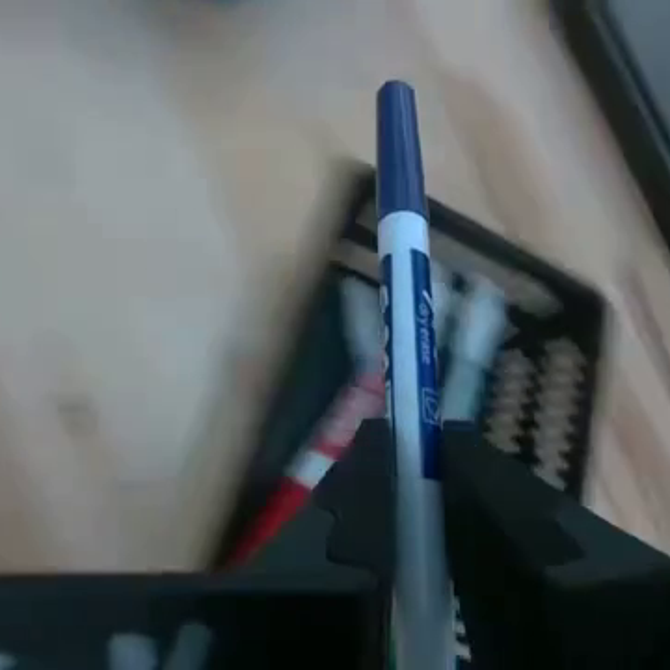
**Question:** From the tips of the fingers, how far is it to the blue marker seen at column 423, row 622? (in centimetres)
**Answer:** 3.3

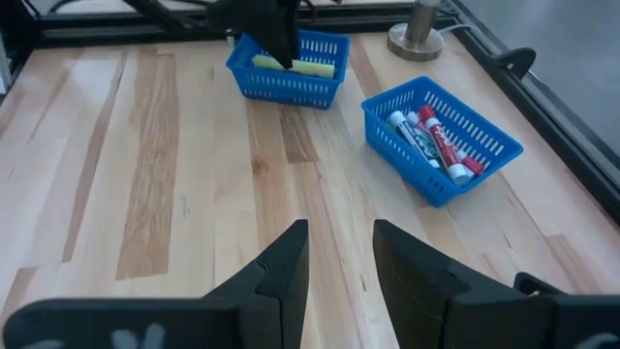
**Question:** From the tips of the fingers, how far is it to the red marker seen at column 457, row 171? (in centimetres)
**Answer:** 27.3

